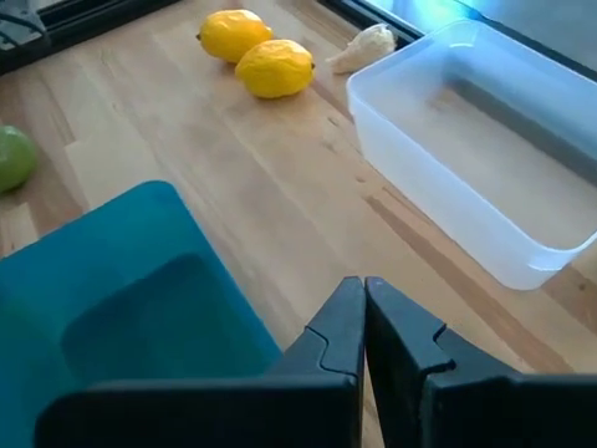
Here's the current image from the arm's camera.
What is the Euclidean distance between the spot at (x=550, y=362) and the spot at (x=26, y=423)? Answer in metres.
0.279 m.
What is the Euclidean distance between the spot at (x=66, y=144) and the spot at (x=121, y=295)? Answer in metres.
0.189 m.
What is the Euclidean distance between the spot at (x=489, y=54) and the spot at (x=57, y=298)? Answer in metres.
0.353 m.
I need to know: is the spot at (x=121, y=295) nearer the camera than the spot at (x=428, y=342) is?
No.
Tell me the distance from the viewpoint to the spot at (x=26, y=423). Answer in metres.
0.211 m.
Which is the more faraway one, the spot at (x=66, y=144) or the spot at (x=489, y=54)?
The spot at (x=66, y=144).
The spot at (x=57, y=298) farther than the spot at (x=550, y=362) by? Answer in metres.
0.053 m.
